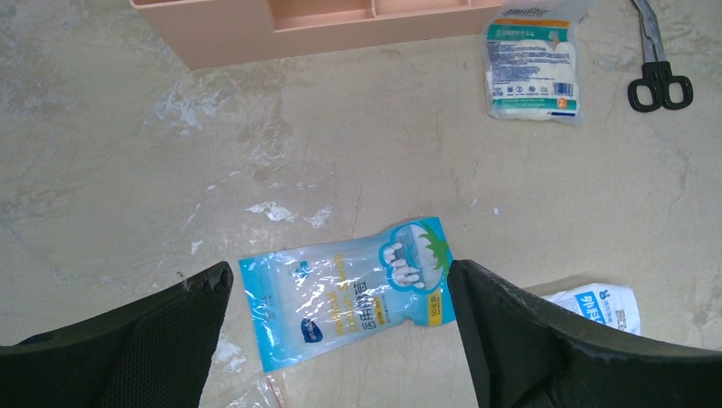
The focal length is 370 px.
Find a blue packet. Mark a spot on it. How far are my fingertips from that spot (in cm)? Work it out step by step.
Where the fingertips would meet: at (347, 269), depth ~ 14.8 cm
Blue packet: at (332, 292), depth ~ 29.7 cm
Forward = object depth - fingertip depth = 29.7 - 14.8 = 14.9 cm
Right of the fingertips ~ -2.0 cm
Down from the fingertips ~ 4.4 cm
Straight-line distance = sqrt(forward**2 + right**2 + down**2) = sqrt(14.9**2 + (-2.0)**2 + 4.4**2) = 15.7 cm
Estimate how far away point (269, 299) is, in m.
0.30
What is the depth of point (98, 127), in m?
0.31
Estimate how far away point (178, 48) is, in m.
0.28
